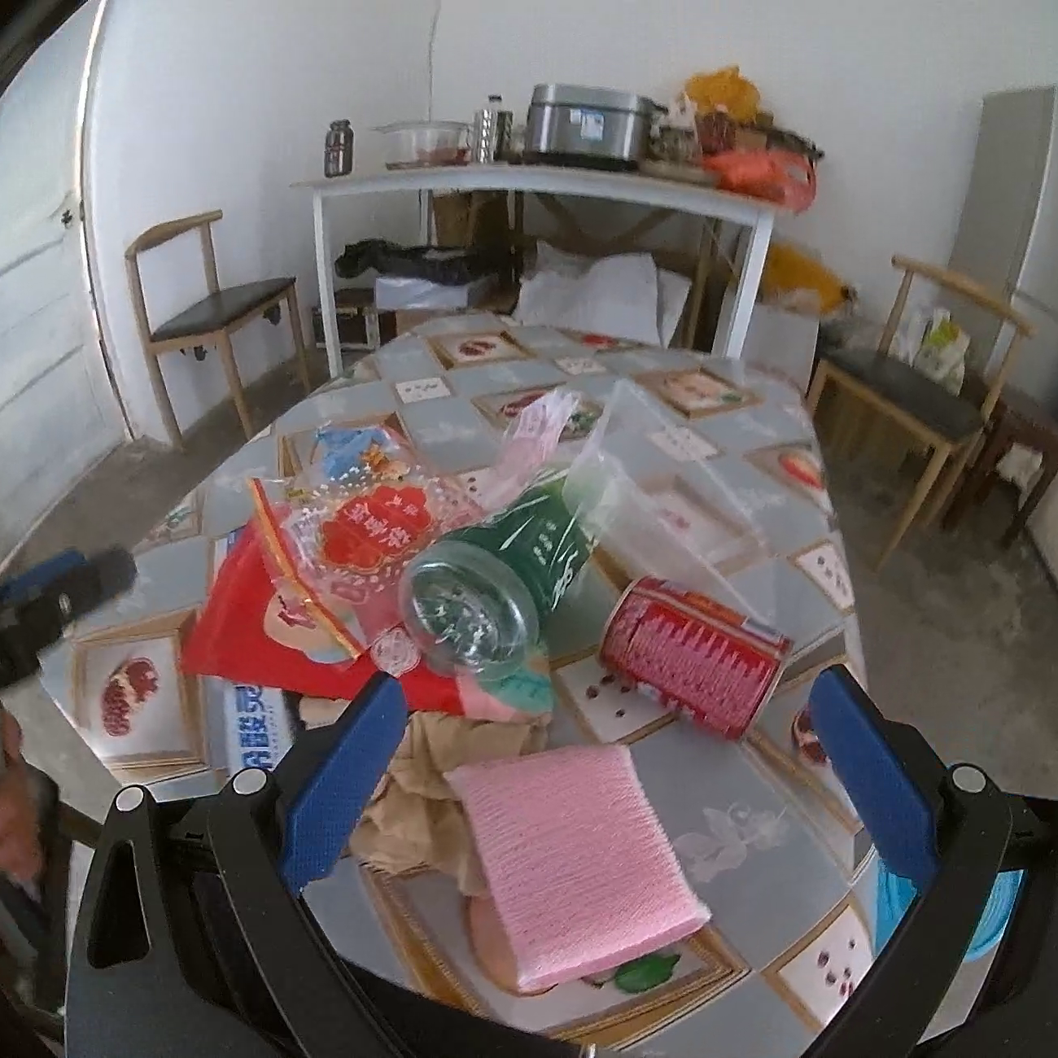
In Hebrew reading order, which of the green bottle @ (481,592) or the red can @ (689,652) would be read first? the red can
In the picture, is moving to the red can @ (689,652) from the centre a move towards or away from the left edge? away from
